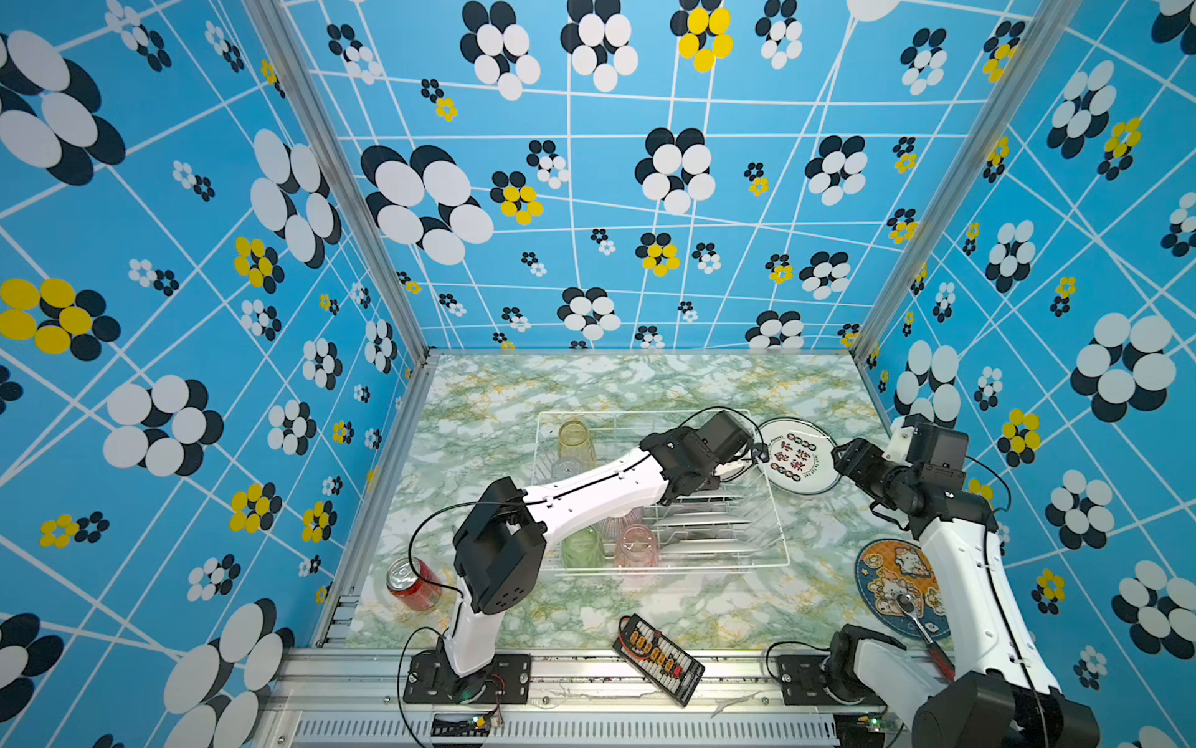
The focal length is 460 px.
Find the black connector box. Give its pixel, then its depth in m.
(655, 656), 0.754 m
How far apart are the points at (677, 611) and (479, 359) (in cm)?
77.8
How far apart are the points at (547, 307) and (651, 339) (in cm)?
28.9
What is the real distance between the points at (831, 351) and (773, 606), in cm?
70.7
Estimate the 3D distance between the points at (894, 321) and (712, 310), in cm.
43.9
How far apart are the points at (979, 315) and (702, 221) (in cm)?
55.5
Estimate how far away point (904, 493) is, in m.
0.588
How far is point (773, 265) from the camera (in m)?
1.072
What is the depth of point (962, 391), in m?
0.909
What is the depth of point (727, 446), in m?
0.636
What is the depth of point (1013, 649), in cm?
41.5
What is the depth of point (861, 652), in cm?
63.6
